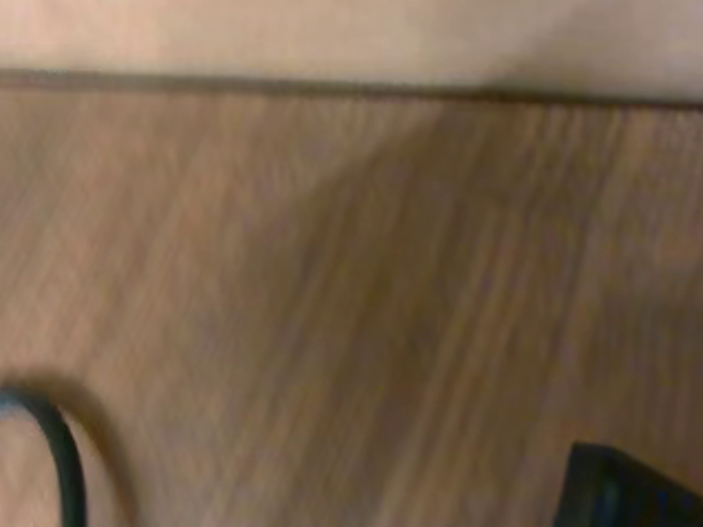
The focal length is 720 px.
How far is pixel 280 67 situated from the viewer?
0.16 meters

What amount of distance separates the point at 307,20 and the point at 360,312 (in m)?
0.06

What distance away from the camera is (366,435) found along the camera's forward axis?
12.5 centimetres

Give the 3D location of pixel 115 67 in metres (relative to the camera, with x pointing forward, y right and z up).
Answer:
(0.193, -0.067, 0.056)

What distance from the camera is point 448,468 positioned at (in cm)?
11.7

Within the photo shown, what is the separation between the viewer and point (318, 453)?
12.7 cm

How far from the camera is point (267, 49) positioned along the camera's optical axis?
151 mm

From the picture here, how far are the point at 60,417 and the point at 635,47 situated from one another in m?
0.14

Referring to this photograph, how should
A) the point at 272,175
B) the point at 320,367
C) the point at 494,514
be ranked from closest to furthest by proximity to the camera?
the point at 494,514 < the point at 320,367 < the point at 272,175

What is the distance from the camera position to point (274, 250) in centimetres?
14.9

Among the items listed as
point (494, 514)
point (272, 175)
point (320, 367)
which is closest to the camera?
point (494, 514)

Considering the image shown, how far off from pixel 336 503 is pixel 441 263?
4.5 cm

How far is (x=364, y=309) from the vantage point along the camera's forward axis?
0.439ft

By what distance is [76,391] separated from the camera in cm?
16.0

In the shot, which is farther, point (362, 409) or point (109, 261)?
point (109, 261)

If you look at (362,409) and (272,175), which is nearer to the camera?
(362,409)

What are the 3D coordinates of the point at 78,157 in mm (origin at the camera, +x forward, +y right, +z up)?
(195, -78, 30)

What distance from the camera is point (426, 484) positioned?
4.62 inches

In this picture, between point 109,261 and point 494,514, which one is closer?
point 494,514

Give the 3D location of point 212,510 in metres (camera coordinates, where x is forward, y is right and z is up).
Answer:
(0.132, -0.026, -0.046)

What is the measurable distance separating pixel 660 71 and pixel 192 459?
10.5 centimetres

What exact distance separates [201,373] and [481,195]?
0.07 m

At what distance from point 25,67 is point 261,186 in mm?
123
